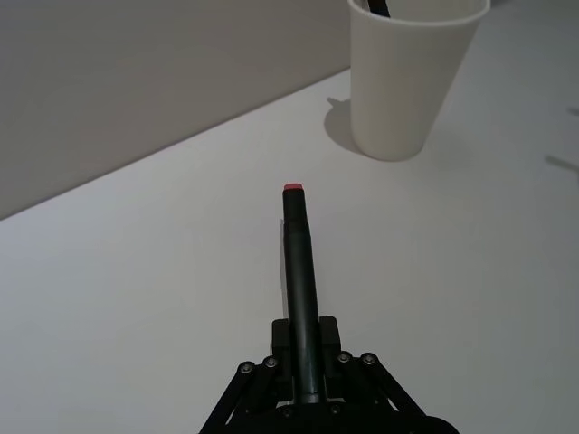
How much further from the lens than the point at (235, 279) is the point at (260, 48)? Tell me briefly.
=> The point at (260, 48) is 88 millimeters farther back.
Let me know the depth of the point at (36, 60). Tell me briefly.
=> Close to 210 millimeters.
In this image, which is closer: the point at (144, 286) or the point at (99, 166)? Tell me briefly.
=> The point at (144, 286).
Determine whether the point at (150, 349) is positioned at a distance of less than 360 millimeters from the camera. Answer yes or no.
=> Yes.
What's the depth to the point at (526, 174)? Tell me briefly.
=> Around 284 millimeters.
Quick check: how far is the point at (99, 166) from the point at (144, 286)? Tell me briefly.
=> Around 117 millimeters, point to point.
Give me the direct distance from the point at (36, 60) to the point at (260, 48). Tell me briefly.
=> About 165 millimeters, straight-line.
